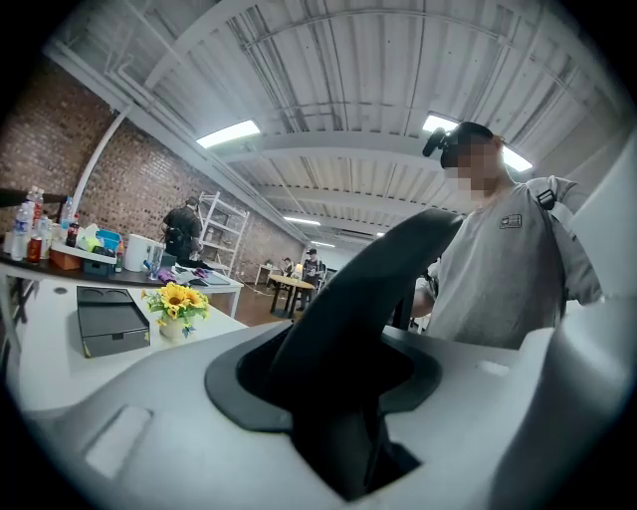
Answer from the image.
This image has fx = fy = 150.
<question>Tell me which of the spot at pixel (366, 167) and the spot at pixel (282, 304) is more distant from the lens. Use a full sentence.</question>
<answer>In this photo, of the spot at pixel (366, 167) and the spot at pixel (282, 304), the more distant one is the spot at pixel (282, 304).</answer>
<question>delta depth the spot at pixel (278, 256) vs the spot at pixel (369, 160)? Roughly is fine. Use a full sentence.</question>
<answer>Depth-wise, the spot at pixel (278, 256) exceeds the spot at pixel (369, 160) by 3.4 m.</answer>
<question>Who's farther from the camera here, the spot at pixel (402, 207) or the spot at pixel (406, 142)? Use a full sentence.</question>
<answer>When the spot at pixel (402, 207) and the spot at pixel (406, 142) are compared by camera distance, the farther is the spot at pixel (402, 207).</answer>
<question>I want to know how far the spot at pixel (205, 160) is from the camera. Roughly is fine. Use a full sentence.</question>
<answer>The range from the camera to the spot at pixel (205, 160) is 2.4 m.</answer>
